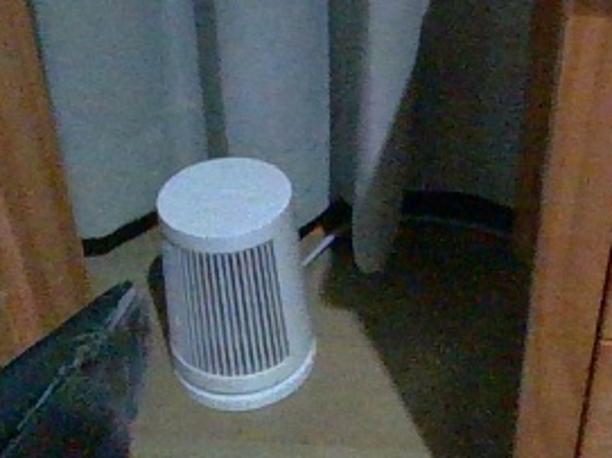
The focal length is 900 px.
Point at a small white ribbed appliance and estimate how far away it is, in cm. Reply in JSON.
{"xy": [240, 335], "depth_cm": 76.6}
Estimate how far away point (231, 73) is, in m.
0.82
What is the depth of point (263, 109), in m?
0.82
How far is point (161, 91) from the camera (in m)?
0.86
